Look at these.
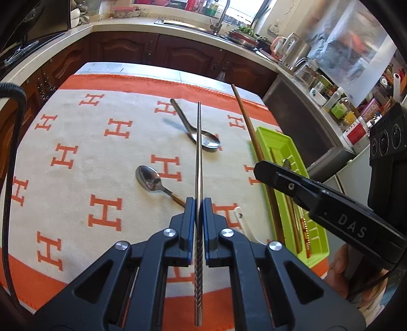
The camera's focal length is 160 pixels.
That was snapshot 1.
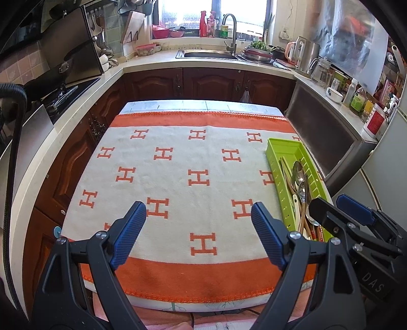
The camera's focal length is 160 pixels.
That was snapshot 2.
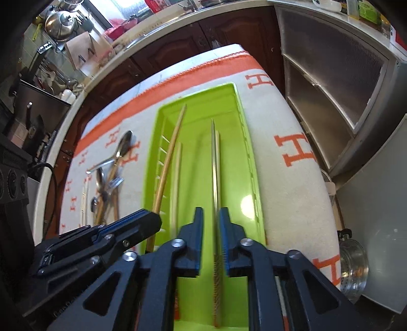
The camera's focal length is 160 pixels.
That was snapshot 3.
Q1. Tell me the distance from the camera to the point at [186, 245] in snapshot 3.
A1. About 7.4 cm.

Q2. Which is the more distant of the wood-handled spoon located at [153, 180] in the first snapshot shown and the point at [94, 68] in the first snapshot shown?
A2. The point at [94, 68] in the first snapshot shown.

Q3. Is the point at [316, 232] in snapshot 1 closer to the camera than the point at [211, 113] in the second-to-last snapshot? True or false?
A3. True.

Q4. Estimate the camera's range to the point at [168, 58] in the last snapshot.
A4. About 72.6 cm.

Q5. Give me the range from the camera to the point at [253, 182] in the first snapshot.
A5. About 29.5 cm.

